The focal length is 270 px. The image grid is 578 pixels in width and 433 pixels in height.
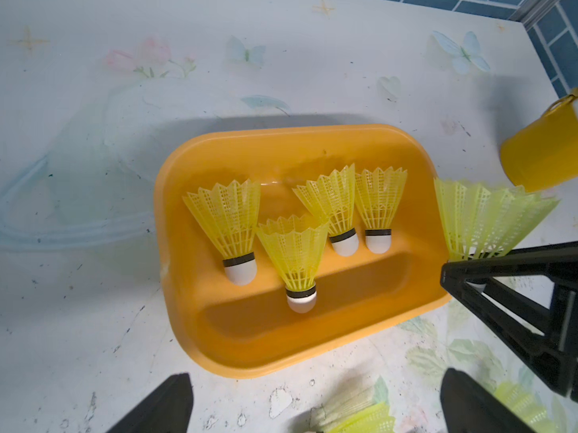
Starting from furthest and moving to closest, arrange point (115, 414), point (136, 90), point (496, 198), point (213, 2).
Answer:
point (213, 2), point (136, 90), point (115, 414), point (496, 198)

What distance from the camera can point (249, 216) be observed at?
0.23m

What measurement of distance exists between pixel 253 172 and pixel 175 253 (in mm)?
99

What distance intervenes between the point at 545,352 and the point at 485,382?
0.690ft

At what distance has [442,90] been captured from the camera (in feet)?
1.30

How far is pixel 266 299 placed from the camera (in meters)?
0.24

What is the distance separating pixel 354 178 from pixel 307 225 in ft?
0.20

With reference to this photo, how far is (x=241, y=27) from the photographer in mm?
342

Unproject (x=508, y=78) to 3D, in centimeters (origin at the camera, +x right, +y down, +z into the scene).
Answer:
(39.8, -23.3, 45.1)

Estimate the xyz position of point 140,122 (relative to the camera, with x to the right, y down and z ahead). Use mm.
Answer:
(-140, -84, 275)

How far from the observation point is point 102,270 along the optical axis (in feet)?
0.75

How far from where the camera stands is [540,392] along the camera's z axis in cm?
27.7

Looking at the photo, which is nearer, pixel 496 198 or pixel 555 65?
pixel 496 198

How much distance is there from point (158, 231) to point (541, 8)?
0.77m

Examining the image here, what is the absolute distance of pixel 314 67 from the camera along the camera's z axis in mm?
349

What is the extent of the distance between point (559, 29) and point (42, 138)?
817 mm

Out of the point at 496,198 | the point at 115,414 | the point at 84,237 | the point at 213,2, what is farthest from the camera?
the point at 213,2

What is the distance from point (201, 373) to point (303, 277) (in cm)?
10.7

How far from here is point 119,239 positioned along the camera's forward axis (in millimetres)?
239

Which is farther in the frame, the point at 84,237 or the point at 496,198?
the point at 84,237

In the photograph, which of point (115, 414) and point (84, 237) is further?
point (84, 237)

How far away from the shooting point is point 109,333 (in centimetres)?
21.7

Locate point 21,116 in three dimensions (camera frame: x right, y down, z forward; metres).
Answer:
(-0.224, -0.080, 0.254)
